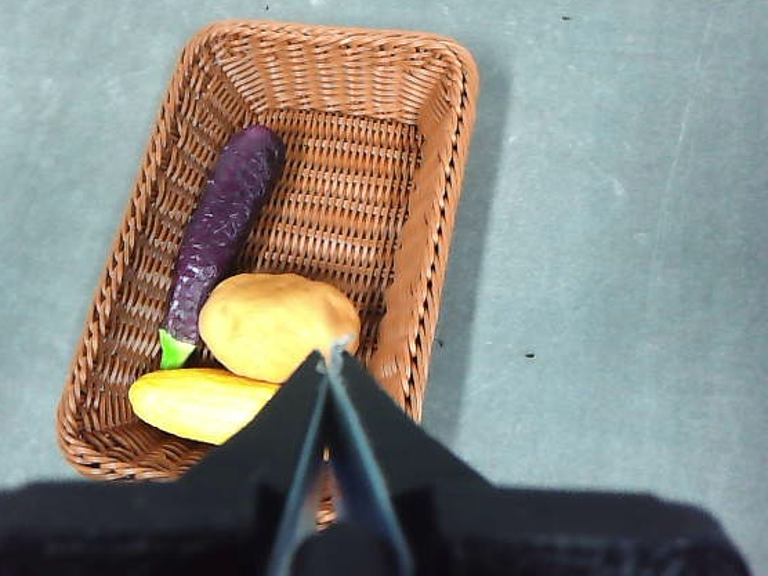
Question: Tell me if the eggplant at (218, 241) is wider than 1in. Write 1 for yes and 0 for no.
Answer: 1

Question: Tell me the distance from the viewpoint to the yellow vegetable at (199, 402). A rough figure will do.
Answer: 13in.

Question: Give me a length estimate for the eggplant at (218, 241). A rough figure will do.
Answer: 6in.

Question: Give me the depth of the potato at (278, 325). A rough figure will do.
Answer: 13in.

